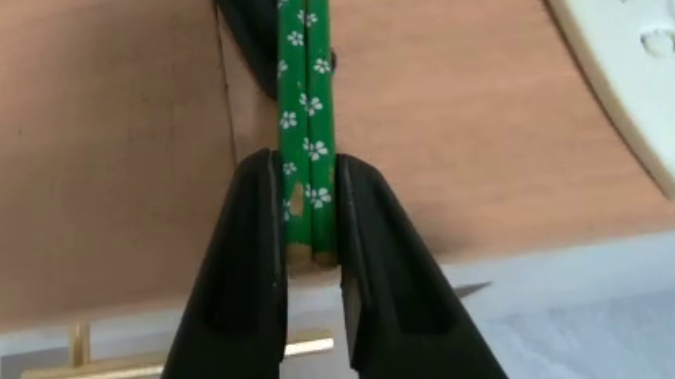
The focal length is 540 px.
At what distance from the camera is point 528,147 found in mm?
153

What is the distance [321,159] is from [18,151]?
90mm

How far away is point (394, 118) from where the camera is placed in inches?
6.01

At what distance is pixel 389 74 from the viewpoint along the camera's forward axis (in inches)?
6.21

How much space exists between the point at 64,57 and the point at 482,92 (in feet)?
0.41

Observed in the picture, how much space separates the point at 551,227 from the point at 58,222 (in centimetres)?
13.3

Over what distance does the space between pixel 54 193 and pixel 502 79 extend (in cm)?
13.1

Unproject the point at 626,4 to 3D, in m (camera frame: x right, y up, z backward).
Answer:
(0.081, 0.053, -0.161)

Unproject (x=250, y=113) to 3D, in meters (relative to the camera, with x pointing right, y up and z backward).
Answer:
(-0.025, 0.022, -0.151)

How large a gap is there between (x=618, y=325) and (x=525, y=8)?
0.86m

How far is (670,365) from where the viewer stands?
87.7 centimetres

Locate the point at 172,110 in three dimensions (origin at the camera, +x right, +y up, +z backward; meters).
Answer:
(-0.048, 0.023, -0.149)

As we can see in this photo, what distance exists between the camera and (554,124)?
156mm

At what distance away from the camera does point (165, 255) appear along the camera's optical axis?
13.6cm

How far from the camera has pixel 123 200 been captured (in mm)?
139

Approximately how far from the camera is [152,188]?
0.463 feet

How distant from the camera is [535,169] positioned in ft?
0.50

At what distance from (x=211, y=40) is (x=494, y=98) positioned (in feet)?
0.28
